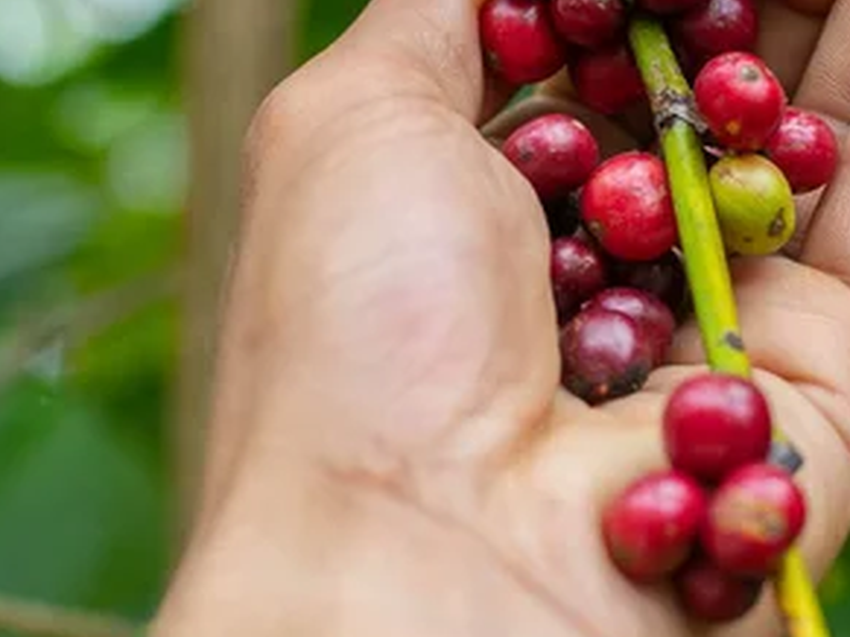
How far off is the coffee cherry cluster seen at (606, 255) from the red coffee cherry seen at (755, 518)?
=> That's roughly 0.085 meters.
Judge whether the surface at (205, 168) lies more than 0.9 meters away from the camera. Yes or no?
=> no
I'd like the distance from the camera to the surface at (448, 322).
=> Depth: 0.414 meters.
